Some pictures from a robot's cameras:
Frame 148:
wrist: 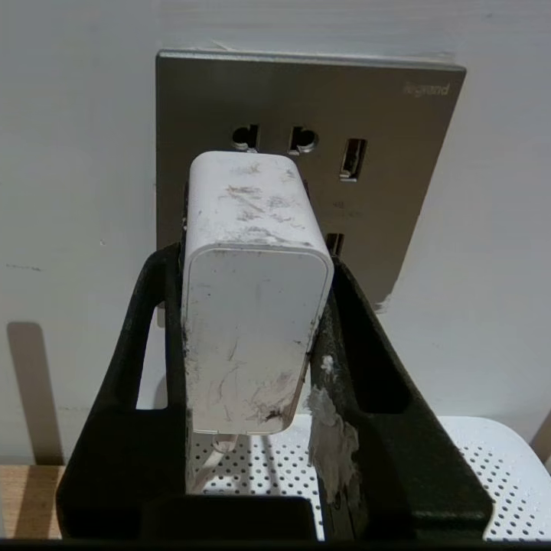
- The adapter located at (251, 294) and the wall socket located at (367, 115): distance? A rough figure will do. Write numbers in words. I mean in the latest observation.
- Nine centimetres
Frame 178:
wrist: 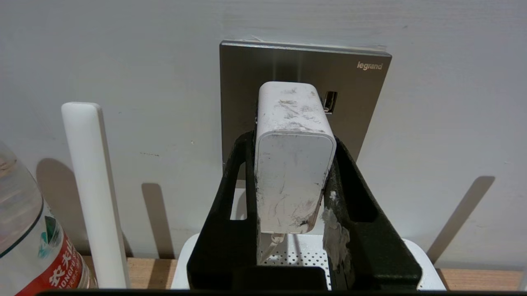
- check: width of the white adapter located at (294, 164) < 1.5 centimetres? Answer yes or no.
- No
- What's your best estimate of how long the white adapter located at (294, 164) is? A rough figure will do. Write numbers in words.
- Seven centimetres
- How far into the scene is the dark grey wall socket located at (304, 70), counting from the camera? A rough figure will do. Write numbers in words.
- Fifteen centimetres
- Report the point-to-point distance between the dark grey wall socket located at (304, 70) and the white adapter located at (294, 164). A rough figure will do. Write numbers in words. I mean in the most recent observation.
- Seven centimetres
